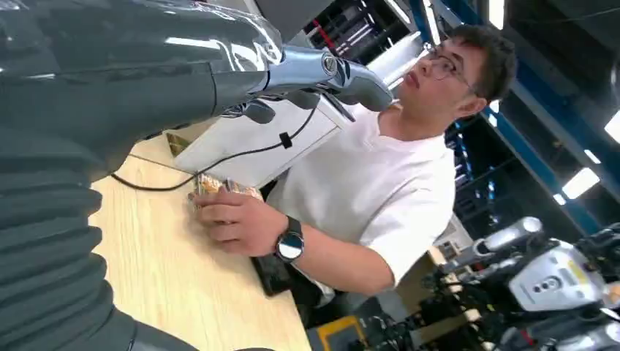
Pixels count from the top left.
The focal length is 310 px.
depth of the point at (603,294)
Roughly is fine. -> 153cm
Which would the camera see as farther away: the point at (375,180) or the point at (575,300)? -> the point at (575,300)
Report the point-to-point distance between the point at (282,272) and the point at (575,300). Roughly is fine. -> 174cm
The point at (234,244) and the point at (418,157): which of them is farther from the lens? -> the point at (418,157)
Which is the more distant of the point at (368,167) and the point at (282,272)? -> the point at (368,167)
